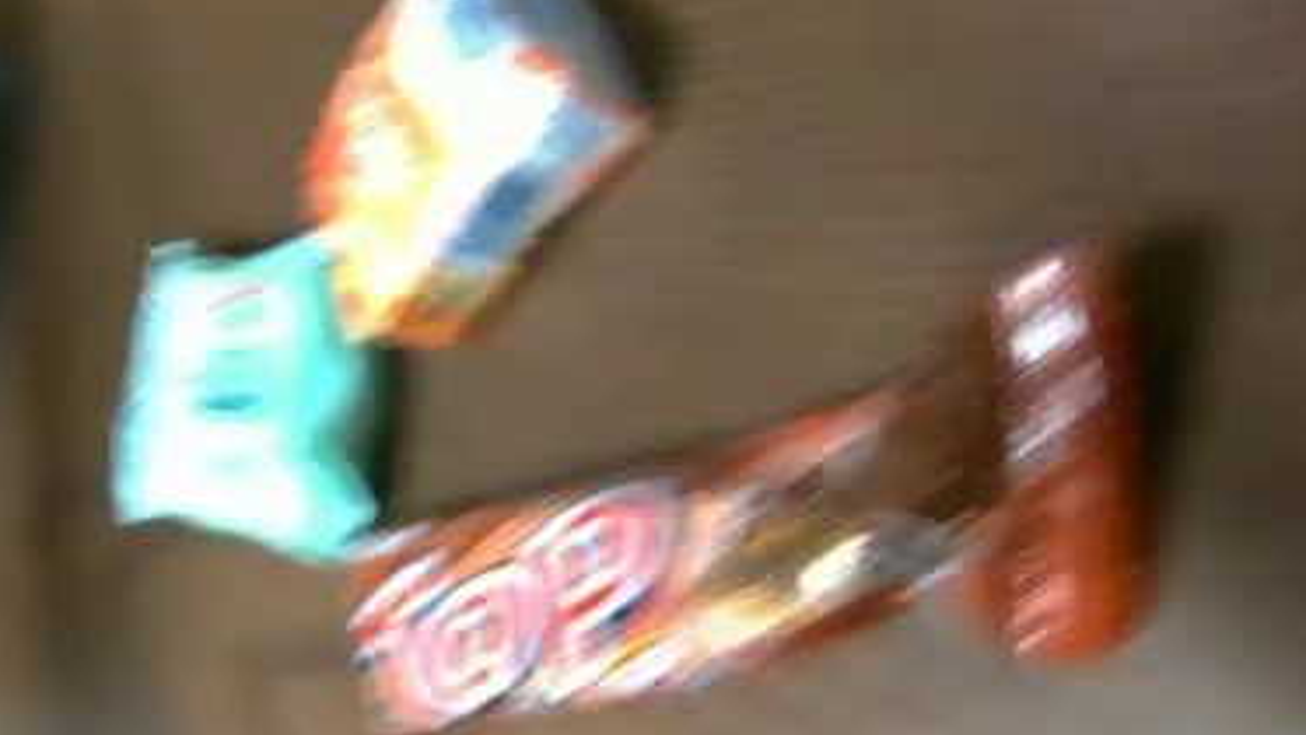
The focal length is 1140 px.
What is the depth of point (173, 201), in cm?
38.5
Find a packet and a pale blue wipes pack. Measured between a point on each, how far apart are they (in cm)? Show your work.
Packet: pixel (477, 124), depth ~ 20.9 cm
Pale blue wipes pack: pixel (243, 414), depth ~ 27.8 cm
Difference in the image plane ~ 7.9 cm
Depth difference = 27.8 - 20.9 = 6.9 cm
Distance = sqrt(difference in the image plane**2 + depth difference**2) = sqrt(7.9**2 + 6.9**2) = 10.5 cm
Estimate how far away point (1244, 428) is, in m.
0.136
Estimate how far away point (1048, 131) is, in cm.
15.7
